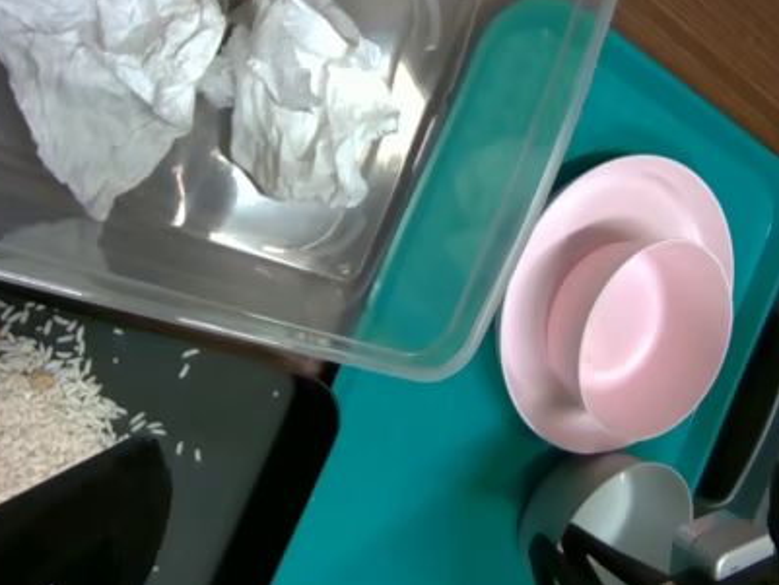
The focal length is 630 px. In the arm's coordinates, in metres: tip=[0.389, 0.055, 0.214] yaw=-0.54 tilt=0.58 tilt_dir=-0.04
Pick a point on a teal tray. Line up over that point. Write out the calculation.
Teal tray: at (438, 461)
Going straight down, the gripper lands at: (227, 239)
Error right in the picture ≈ 0.106 m
Error up in the picture ≈ -0.138 m
Picture right, in the arm's axes = (cos(yaw), sin(yaw)) = (cos(-0.54), sin(-0.54)) = (0.858, -0.514)
Picture up, in the arm's axes = (-sin(yaw), cos(yaw)) = (0.514, 0.858)
Move = error right × picture right + error up × picture up = 0.106 × (0.858, -0.514) + (-0.138) × (0.514, 0.858) = (0.020, -0.173) m
New position = tip + move = (0.389, 0.055) + (0.020, -0.173) = (0.409, -0.118) m
Distance to move = √(0.020² + (-0.173)²) = 0.174 m
Already lined up (within 0.02 m)? 0.174 ≥ 0.02, so no
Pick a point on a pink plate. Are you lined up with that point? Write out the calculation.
Pink plate: at (640, 199)
Going straight down, the gripper lands at: (227, 239)
Error right in the picture ≈ 0.241 m
Error up in the picture ≈ 0.008 m
Picture right, in the arm's axes = (cos(yaw), sin(yaw)) = (cos(-0.54), sin(-0.54)) = (0.858, -0.514)
Picture up, in the arm's axes = (-sin(yaw), cos(yaw)) = (0.514, 0.858)
Move = error right × picture right + error up × picture up = 0.241 × (0.858, -0.514) + 0.008 × (0.514, 0.858) = (0.211, -0.117) m
New position = tip + move = (0.389, 0.055) + (0.211, -0.117) = (0.600, -0.062) m
Distance to move = √(0.211² + (-0.117)²) = 0.241 m
Lined up (within 0.02 m)? 0.241 ≥ 0.02, so no
